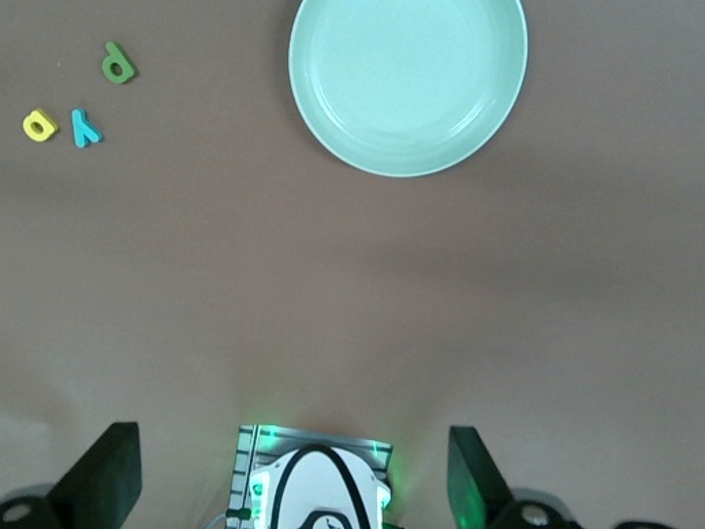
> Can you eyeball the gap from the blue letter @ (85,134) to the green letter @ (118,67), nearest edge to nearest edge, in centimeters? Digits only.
4.1
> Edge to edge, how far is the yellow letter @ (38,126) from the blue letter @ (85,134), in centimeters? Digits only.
1.3
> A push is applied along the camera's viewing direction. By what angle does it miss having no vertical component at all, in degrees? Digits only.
61
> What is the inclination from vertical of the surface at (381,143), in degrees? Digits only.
75
